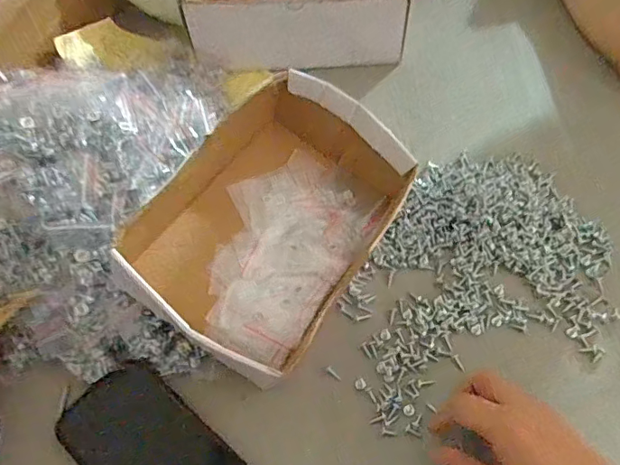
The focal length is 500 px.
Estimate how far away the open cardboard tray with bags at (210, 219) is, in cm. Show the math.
Opposite edges: (357, 101), (181, 333)
Real size ~ 25.4 cm
Size in pixels = sqrt((357 - 181)**2 + (333 - 101)**2) = 291 px
Distance = focal length * real size / size in pixels = 500 * 25.4 / 291 = 43.6 cm
